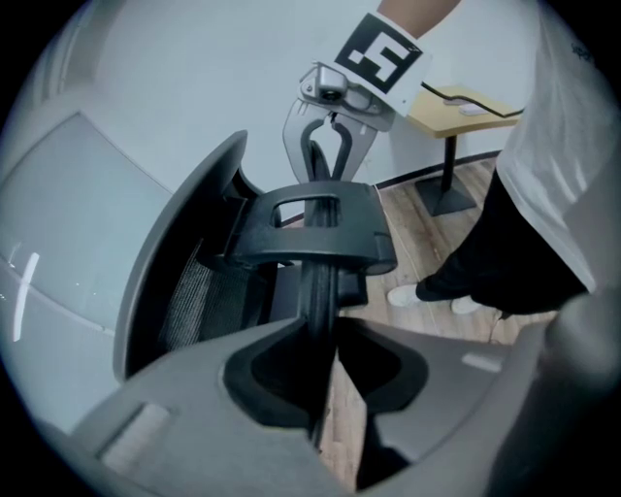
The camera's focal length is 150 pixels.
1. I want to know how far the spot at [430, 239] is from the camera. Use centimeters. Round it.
81 centimeters
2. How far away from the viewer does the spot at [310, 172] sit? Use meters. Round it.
0.17 meters
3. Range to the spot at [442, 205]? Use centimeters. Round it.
81 centimeters
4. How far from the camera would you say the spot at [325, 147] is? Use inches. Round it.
35 inches
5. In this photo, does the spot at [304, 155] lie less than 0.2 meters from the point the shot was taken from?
yep
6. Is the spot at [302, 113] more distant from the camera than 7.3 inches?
nope
